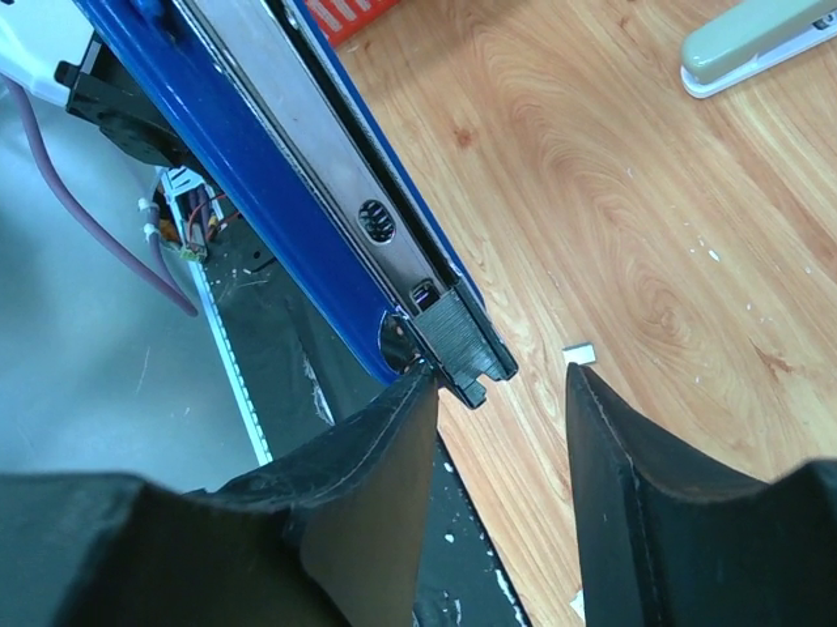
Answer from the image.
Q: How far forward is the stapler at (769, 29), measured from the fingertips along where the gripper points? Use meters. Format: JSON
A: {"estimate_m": 0.256}
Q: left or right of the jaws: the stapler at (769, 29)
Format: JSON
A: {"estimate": "right"}
